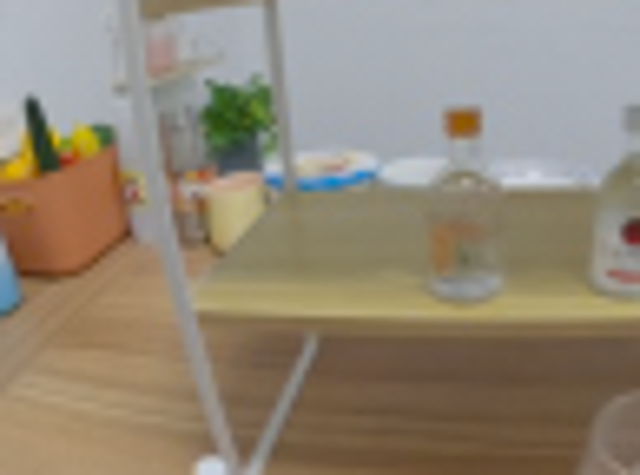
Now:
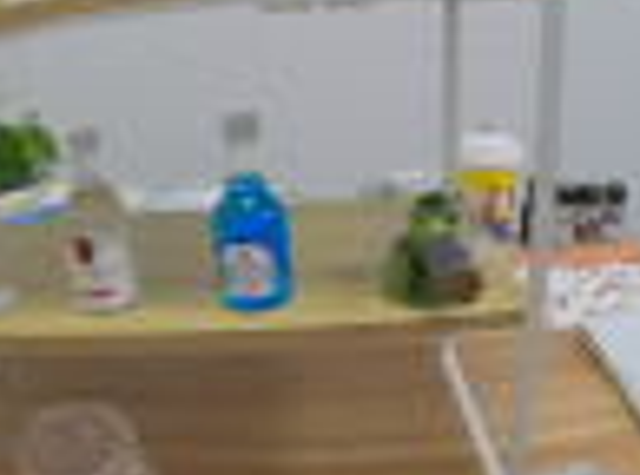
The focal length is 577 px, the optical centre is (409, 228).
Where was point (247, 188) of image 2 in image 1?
out of view
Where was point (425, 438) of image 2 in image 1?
out of view
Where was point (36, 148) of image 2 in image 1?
[264, 109]
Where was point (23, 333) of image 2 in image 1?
[544, 317]
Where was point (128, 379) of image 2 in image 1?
[490, 356]
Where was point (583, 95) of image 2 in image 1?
out of view
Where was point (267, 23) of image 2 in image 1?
out of view
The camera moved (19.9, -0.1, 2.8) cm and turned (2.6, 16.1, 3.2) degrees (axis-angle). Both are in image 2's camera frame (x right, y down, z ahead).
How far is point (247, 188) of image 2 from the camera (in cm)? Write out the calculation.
Same point in image 1: out of view, so can't triangulate
Depth ≈ 27.7 cm
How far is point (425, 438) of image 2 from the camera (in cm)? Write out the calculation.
Same point in image 1: out of view, so can't triangulate
Depth ≈ 42.7 cm
